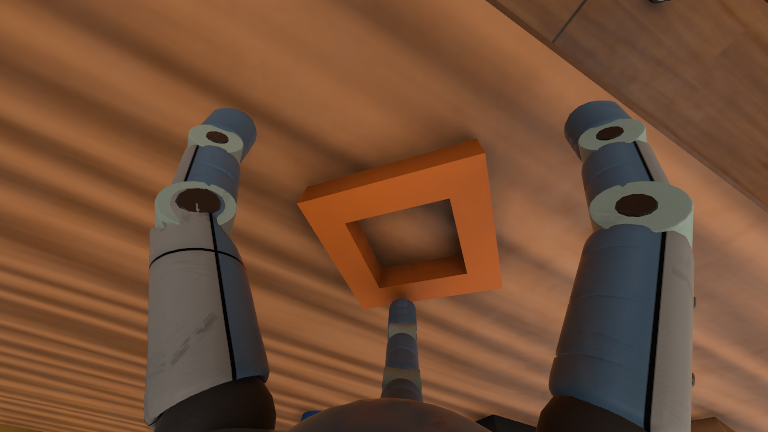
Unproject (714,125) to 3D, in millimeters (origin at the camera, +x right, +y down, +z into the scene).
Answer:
(1125, -308, 917)

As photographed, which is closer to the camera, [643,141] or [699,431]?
[643,141]

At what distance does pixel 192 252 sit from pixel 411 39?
0.114 meters

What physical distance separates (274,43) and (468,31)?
0.084 meters

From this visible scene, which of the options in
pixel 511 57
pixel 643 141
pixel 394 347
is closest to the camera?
pixel 643 141

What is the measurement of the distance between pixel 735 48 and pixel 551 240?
1.216 metres

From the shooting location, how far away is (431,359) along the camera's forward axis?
279 mm

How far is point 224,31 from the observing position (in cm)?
11.7

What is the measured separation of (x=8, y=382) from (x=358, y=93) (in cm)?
68.3

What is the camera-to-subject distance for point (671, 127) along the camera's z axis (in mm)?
929

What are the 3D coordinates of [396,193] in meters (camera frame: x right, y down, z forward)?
(0.007, -0.012, 0.140)

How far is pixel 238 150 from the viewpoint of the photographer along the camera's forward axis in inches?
3.69

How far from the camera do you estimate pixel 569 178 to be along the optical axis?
0.487 feet

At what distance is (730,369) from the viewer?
255 millimetres

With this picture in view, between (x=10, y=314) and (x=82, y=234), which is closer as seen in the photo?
(x=82, y=234)

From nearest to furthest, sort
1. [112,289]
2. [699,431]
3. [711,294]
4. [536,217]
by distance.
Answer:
[536,217] < [711,294] < [112,289] < [699,431]

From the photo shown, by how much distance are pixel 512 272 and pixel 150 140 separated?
0.797 feet

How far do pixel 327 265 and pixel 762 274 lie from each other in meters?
0.298

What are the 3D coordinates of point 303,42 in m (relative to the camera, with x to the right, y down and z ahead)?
(-0.035, -0.076, 0.118)

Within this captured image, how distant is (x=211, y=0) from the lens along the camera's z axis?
11.1 centimetres

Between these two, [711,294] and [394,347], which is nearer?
[394,347]

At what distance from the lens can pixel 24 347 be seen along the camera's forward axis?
1.063 ft

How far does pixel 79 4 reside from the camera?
115 mm
